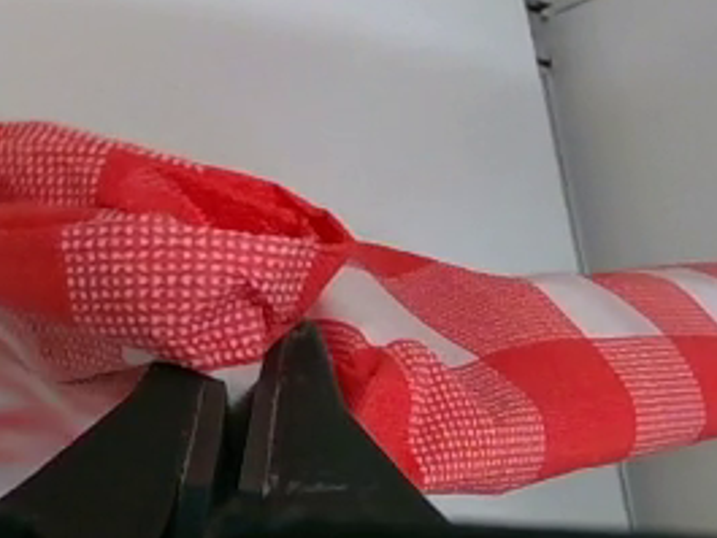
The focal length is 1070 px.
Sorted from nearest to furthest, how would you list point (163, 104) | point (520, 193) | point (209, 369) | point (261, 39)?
point (209, 369), point (163, 104), point (261, 39), point (520, 193)

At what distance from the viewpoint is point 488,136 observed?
93.4 centimetres

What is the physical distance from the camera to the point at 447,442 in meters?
0.182

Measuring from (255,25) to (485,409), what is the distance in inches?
23.95

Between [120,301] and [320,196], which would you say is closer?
[120,301]

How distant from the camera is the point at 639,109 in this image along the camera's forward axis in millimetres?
1021

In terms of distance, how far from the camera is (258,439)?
99mm

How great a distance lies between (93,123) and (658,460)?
2.071 ft

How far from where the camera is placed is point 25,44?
616 mm

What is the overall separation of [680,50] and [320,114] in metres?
0.396

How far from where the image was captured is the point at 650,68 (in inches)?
39.97

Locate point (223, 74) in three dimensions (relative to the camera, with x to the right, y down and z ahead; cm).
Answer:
(-9.4, -13.4, 72.4)

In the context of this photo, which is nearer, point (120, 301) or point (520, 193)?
point (120, 301)

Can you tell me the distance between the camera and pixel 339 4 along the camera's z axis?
0.829 m

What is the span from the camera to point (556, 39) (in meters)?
1.083

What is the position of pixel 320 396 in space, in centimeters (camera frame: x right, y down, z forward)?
(-0.4, 1.3, 11.0)

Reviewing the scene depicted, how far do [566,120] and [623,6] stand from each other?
0.121 metres

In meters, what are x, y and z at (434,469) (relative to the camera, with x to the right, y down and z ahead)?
(0.012, 0.033, 0.178)

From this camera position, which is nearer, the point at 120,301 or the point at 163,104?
the point at 120,301

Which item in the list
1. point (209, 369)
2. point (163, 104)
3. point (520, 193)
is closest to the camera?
point (209, 369)

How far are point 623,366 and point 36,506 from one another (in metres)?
0.172

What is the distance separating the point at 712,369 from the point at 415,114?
0.628 metres

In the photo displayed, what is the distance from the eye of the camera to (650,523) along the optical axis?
1.012m
